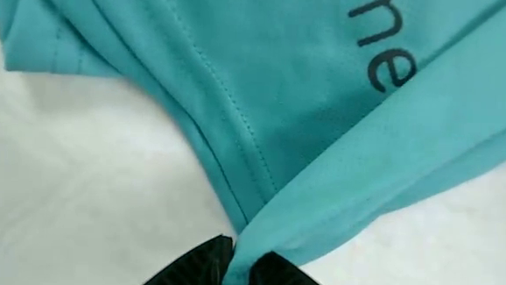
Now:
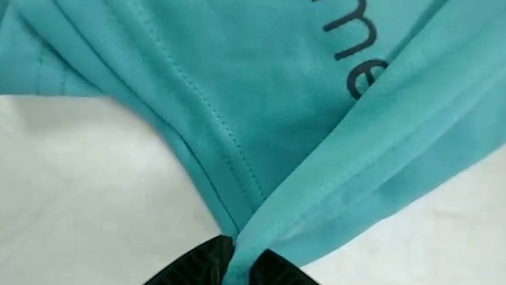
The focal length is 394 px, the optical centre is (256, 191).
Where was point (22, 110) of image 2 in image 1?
[33, 91]
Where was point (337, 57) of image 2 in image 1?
[360, 43]
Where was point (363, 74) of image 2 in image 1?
[385, 63]
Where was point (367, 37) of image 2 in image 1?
[392, 25]
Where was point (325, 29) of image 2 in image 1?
[350, 14]
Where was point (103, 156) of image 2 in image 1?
[115, 141]
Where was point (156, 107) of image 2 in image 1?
[174, 91]
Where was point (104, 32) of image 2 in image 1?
[125, 11]
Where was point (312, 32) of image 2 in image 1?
[337, 18]
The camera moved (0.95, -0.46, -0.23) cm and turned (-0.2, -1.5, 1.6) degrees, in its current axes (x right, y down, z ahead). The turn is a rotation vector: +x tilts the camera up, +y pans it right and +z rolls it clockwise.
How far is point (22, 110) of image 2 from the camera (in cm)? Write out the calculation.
In image 1: (33, 91)
Lens distortion: small
Without the rotation = (33, 91) rotated by (0.2, 1.5, -1.6) degrees = (44, 97)
Disparity in x = 44 − 22 = 22 px
Pixels from centre = 44 − 256 = -212 px
Depth = (focal length × move right − pixels from centre × move ahead) ÷ disparity = (394 × 0.95 − (-212) × (-0.23)) ÷ 22 = (374.3 − 48.76) ÷ 22 = 325.54 ÷ 22 = 14.8 cm
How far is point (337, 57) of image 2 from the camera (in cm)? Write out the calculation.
In image 1: (360, 43)
Lens distortion: small
Without the rotation = (360, 43) rotated by (0.2, 1.5, -1.6) degrees = (367, 37)
Disparity in x = 367 − 337 = 30 px
Pixels from centre = 367 − 256 = 111 px
Depth = (focal length × move right − pixels from centre × move ahead) ÷ disparity = (394 × 0.95 − 111 × (-0.23)) ÷ 30 = (374.3 − (-25.53)) ÷ 30 = 399.83 ÷ 30 = 13.3 cm
